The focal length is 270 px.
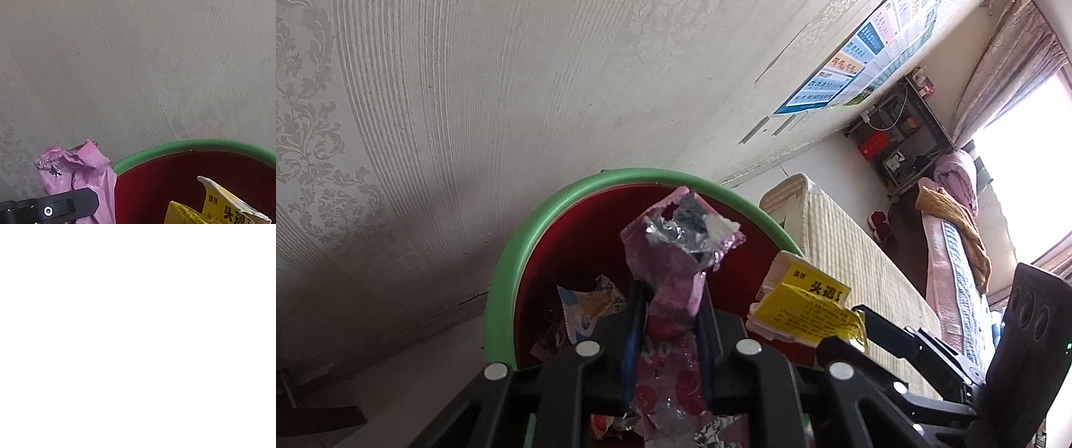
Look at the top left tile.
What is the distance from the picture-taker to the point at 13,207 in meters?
0.12

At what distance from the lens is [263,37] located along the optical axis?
287 millimetres

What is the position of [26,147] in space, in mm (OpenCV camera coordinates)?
(-157, 37, 344)

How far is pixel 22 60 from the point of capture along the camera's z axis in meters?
0.28

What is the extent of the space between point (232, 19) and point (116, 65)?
0.451 feet

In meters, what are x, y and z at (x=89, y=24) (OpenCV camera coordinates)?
(-0.056, -0.095, 0.273)

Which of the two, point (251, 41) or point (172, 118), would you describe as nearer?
point (251, 41)

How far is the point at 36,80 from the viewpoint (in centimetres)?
29.8

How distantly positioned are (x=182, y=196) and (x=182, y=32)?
7.38 inches

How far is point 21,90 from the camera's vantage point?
11.88 inches

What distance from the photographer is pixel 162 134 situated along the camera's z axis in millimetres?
354

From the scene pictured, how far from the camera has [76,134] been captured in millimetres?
343

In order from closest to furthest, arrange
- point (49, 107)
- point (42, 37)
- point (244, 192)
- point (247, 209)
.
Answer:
point (247, 209), point (244, 192), point (42, 37), point (49, 107)

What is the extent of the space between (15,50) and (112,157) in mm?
197

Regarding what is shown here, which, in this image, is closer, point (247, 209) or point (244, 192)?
point (247, 209)

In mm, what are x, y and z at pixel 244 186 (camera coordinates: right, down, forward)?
(103, 72, 234)

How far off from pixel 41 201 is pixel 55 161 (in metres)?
0.03

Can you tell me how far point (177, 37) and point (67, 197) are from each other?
20.5cm

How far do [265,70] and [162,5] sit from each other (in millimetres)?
155

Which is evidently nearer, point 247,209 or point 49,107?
point 247,209

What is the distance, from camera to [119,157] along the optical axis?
368 mm

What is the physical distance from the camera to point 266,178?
204 millimetres

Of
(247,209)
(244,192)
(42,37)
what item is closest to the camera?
(247,209)
